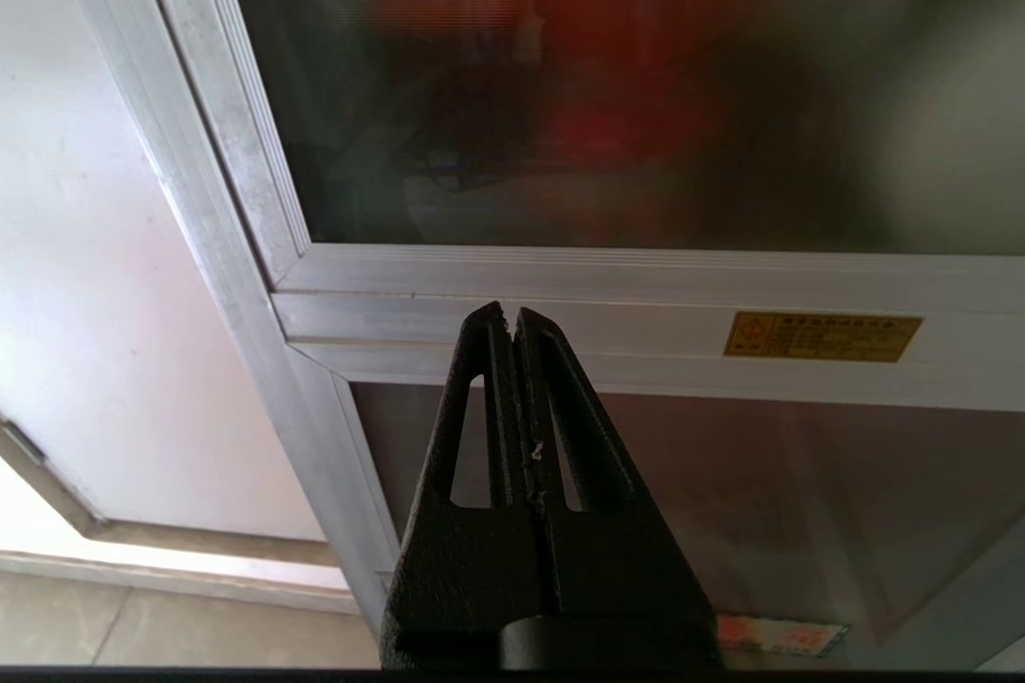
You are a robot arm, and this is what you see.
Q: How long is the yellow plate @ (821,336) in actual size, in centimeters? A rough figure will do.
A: Best guess, 9 cm.
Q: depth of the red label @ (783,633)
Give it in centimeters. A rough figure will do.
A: I'd say 58 cm.
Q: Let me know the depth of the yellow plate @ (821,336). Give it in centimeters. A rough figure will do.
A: It's about 31 cm away.
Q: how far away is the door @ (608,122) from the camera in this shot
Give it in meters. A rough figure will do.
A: I'd say 0.26 m.
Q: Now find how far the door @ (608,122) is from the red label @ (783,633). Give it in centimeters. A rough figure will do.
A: They're about 55 cm apart.
